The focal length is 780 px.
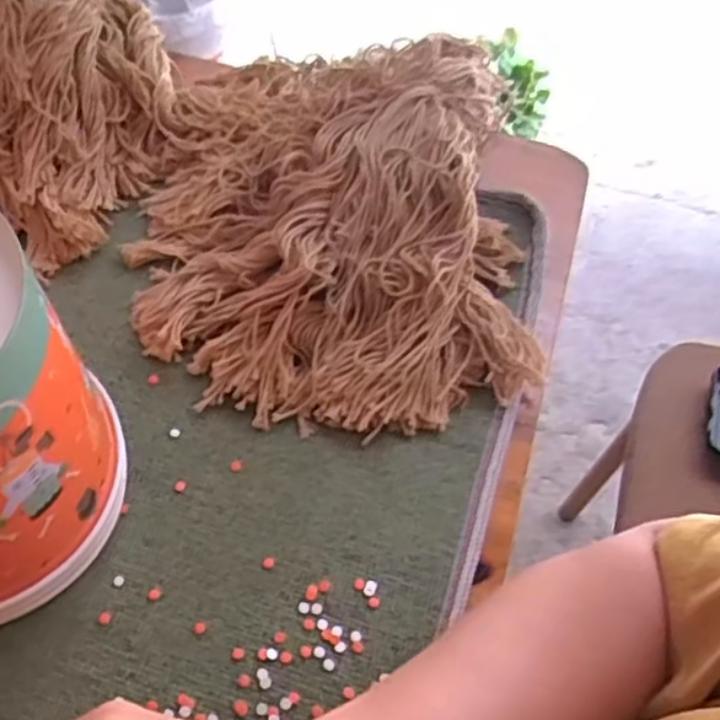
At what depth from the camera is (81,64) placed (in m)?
0.494

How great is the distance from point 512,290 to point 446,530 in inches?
6.53

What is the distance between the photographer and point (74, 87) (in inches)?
19.16

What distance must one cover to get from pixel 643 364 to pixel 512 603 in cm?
116.8

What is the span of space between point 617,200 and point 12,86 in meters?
1.347

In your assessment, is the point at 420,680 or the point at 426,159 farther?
the point at 426,159

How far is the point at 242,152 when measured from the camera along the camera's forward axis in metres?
0.514

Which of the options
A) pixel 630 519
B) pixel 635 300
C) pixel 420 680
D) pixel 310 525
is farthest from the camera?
pixel 635 300

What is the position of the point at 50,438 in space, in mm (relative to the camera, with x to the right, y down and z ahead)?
(-125, 31, 300)

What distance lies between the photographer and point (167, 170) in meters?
0.515

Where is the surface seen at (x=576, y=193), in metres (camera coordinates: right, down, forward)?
(0.143, -0.111, 0.571)

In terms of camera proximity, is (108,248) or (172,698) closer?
(172,698)

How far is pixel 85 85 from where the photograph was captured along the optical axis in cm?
48.9

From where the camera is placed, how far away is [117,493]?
1.228ft

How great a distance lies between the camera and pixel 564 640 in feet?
0.979

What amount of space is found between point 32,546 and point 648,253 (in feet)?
4.710

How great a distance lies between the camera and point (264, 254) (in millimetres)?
458

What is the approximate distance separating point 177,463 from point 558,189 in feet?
1.085

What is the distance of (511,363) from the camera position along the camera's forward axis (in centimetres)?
45.1

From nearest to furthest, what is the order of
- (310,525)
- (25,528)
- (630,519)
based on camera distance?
(25,528), (310,525), (630,519)

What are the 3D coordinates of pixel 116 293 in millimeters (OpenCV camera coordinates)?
(-149, -41, 463)

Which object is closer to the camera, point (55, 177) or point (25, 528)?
point (25, 528)

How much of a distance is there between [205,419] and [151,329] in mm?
65
